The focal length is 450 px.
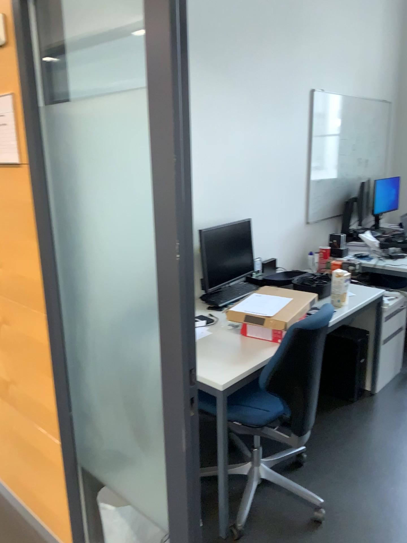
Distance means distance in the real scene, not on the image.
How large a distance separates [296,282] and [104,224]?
1790 millimetres

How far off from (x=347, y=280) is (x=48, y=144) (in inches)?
96.7

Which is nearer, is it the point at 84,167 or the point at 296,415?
the point at 84,167

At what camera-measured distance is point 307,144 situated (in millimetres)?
3504

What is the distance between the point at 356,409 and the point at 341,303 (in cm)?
104

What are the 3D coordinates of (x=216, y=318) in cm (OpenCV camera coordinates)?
(7, 26, 224)

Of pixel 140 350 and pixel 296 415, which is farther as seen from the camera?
pixel 296 415

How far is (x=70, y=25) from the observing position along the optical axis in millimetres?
1849

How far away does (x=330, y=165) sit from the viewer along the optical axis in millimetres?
3797

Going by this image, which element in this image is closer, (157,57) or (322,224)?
(157,57)

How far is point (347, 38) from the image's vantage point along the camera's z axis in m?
3.67

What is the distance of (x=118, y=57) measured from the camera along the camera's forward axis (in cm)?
211

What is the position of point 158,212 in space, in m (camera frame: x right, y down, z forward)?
(-0.10, -0.12, 1.00)

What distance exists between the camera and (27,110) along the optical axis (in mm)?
1337

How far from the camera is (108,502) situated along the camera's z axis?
5.71ft

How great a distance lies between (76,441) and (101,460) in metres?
0.19

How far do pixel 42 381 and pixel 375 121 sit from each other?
3.81 metres

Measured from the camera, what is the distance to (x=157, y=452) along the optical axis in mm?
1222

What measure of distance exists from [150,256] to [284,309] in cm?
120

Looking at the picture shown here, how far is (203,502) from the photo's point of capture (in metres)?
2.06

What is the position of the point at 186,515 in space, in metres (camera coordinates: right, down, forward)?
(-0.05, 0.72, 1.29)

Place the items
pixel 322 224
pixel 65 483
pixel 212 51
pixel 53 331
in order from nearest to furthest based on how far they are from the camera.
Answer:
pixel 53 331
pixel 65 483
pixel 212 51
pixel 322 224

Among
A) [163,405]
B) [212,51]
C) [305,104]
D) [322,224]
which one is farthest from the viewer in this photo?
[322,224]
